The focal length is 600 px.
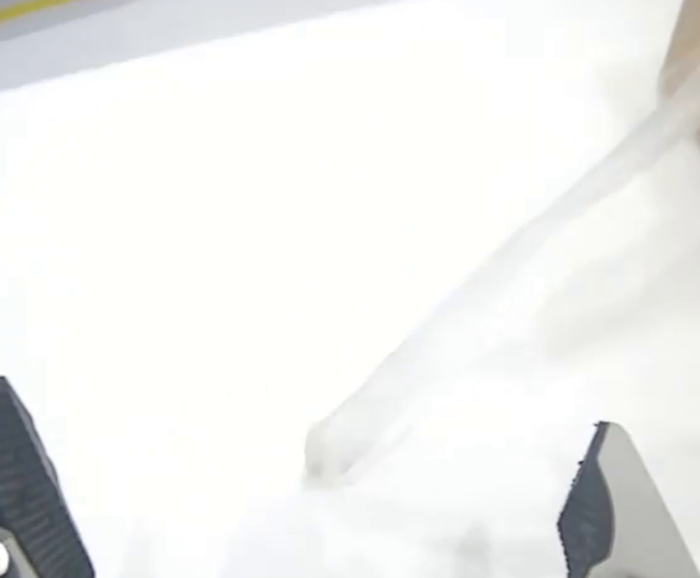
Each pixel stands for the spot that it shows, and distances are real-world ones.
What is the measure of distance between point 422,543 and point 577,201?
0.171 metres

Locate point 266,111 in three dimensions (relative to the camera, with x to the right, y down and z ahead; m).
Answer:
(-0.047, -0.099, 0.354)

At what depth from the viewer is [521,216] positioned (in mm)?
280

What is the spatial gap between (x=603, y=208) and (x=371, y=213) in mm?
102

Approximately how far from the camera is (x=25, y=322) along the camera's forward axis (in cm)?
26.9

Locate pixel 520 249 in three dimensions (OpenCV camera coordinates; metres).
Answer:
(0.073, -0.016, 0.268)

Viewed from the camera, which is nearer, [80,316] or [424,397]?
[424,397]

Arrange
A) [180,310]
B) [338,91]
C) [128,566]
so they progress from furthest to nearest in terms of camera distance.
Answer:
[338,91], [180,310], [128,566]

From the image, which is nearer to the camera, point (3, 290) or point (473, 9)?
point (3, 290)

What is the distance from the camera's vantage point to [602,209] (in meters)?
0.279

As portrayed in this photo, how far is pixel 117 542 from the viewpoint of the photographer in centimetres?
19.5

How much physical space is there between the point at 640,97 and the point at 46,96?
13.80 inches

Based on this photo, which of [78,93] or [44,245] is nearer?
[44,245]

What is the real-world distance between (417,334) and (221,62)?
243mm

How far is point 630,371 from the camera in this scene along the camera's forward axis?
0.736ft

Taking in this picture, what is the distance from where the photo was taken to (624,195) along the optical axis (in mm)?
283

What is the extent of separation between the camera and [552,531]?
187 millimetres

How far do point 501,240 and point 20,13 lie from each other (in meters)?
2.192

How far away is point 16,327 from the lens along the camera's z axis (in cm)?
26.8

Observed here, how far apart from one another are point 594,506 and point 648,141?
0.787 ft

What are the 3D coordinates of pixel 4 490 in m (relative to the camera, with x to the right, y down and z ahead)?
(-0.056, 0.032, 0.087)

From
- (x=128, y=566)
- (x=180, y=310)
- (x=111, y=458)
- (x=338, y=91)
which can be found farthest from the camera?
(x=338, y=91)

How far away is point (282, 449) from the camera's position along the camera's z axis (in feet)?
0.706
